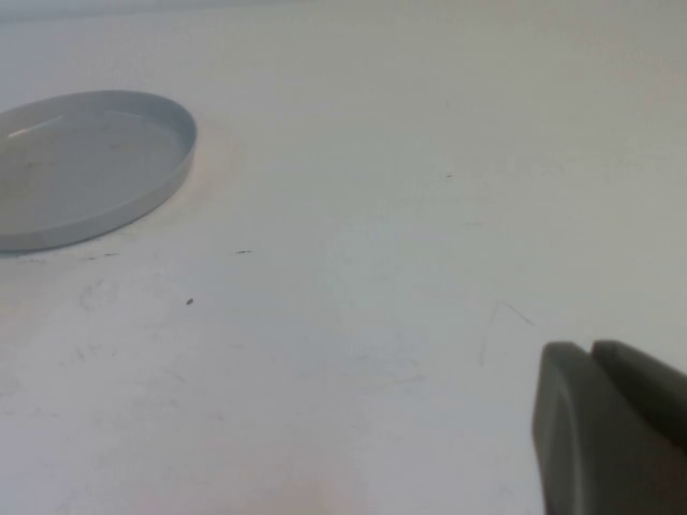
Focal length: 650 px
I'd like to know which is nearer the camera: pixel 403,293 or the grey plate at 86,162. pixel 403,293
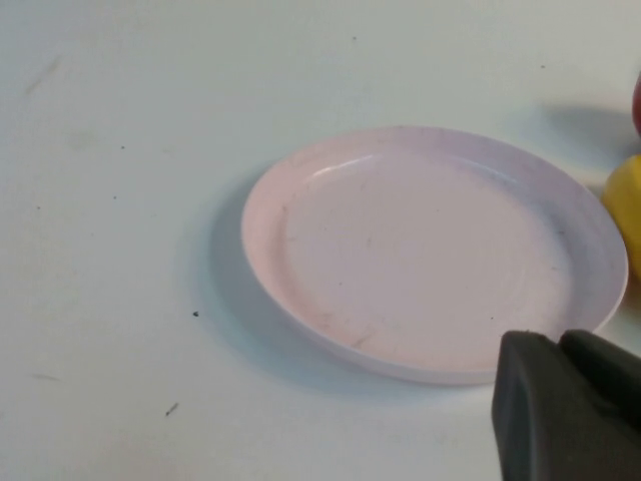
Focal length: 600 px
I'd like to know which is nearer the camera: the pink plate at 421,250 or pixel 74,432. pixel 74,432
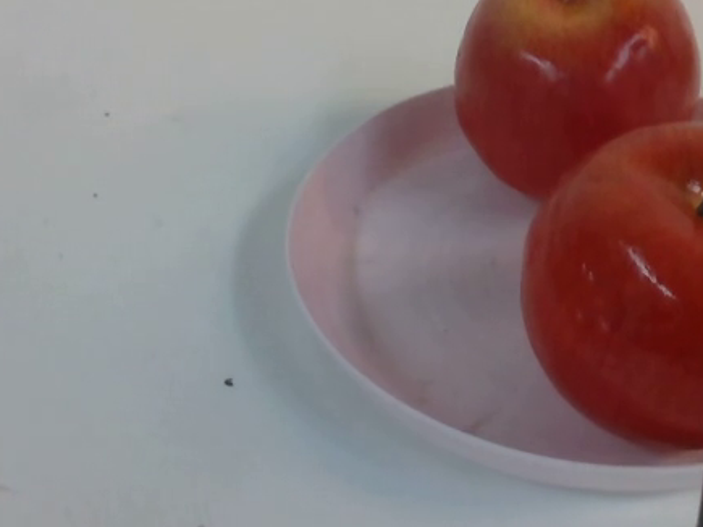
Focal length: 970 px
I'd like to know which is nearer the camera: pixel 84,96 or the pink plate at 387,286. pink plate at 387,286
